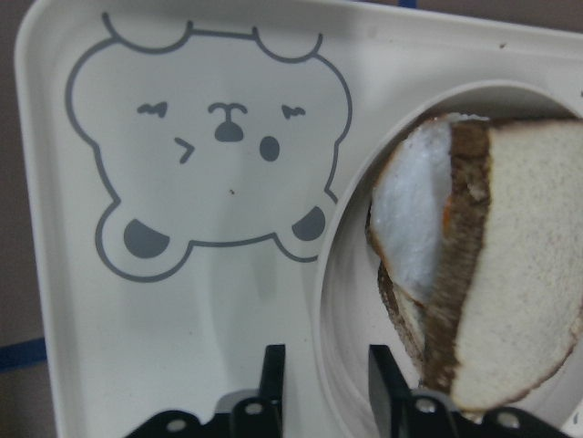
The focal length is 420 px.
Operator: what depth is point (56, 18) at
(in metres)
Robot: 0.149
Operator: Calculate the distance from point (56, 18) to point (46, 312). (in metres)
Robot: 0.106
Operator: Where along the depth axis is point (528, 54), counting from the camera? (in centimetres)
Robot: 23.5
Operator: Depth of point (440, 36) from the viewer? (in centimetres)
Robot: 21.1
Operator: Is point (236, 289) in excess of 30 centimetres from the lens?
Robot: Nope.
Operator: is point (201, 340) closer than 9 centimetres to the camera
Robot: Nope.
